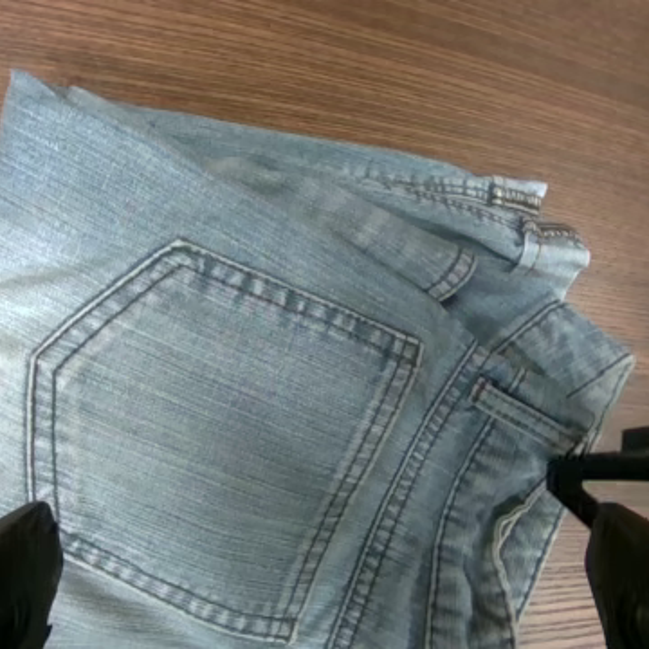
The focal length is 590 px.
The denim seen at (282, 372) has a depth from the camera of 10.5 inches.
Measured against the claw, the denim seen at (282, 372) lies left.
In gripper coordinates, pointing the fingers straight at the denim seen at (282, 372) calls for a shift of 0.8 inches to the left and 2.5 inches down.
